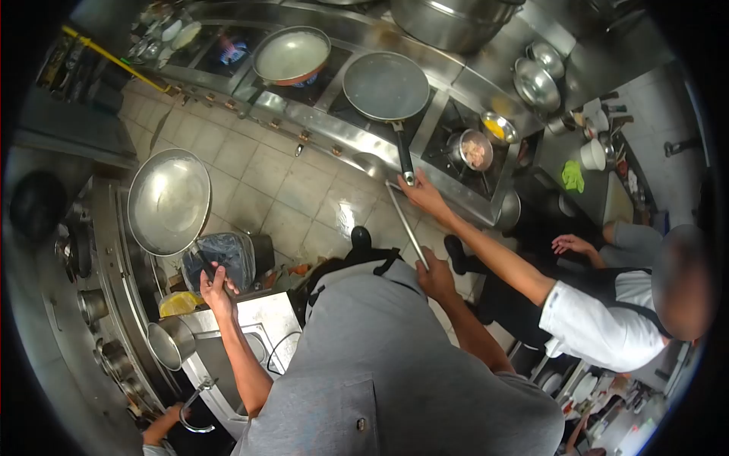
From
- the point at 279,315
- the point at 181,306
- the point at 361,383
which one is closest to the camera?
the point at 361,383

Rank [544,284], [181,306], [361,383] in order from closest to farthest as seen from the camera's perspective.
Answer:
[361,383] < [544,284] < [181,306]

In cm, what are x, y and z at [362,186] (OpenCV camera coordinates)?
(1.8, -25.6, 148.3)

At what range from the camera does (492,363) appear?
343 mm

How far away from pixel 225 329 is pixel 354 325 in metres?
0.302

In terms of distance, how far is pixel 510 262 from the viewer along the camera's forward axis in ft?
1.362

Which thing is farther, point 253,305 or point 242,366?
point 253,305

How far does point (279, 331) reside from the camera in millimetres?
640

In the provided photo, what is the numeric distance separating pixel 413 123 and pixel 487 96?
0.387 m

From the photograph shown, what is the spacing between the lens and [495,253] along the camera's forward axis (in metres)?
0.437

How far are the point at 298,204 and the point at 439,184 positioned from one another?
97.8 cm

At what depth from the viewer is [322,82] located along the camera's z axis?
2.367 feet

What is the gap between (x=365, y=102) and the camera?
675mm

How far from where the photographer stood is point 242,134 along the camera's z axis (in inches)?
59.19

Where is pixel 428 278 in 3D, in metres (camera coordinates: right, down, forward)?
(0.159, 0.119, 0.515)

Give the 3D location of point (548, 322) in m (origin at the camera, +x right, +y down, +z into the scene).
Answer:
(0.397, 0.201, 0.339)

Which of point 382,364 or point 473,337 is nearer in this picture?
point 382,364

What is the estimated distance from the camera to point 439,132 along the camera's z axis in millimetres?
736

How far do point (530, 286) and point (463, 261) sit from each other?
1082 millimetres

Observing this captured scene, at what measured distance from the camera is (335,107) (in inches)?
29.00

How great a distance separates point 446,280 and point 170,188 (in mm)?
786

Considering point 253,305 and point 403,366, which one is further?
point 253,305

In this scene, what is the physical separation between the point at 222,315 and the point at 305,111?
67.9 centimetres
